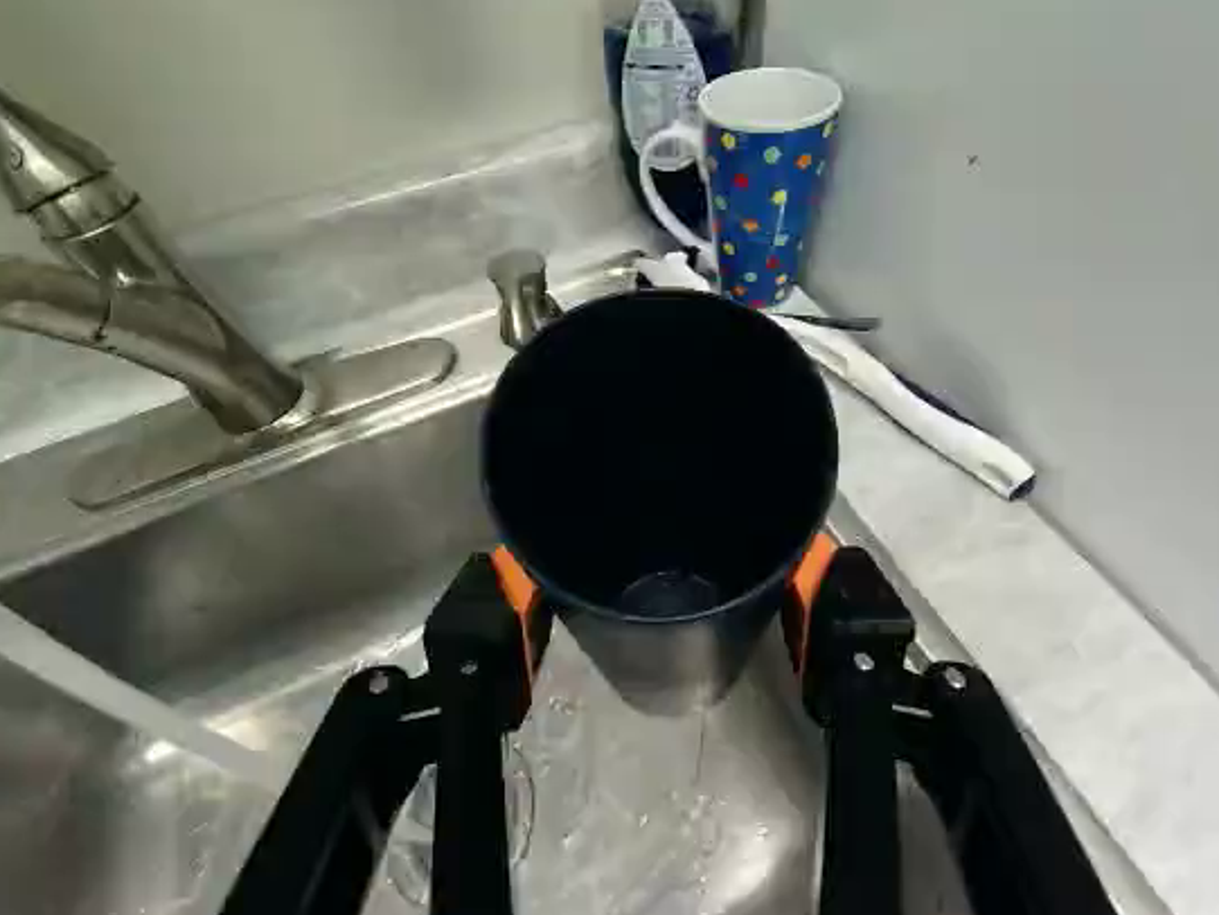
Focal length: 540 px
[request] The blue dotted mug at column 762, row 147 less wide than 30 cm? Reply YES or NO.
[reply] YES.
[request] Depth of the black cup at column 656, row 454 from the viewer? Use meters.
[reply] Its depth is about 0.184 m.
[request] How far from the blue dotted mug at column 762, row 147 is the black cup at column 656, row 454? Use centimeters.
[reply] I'd say 23.2 cm.
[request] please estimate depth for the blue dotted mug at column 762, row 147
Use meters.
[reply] The depth is 0.320 m.
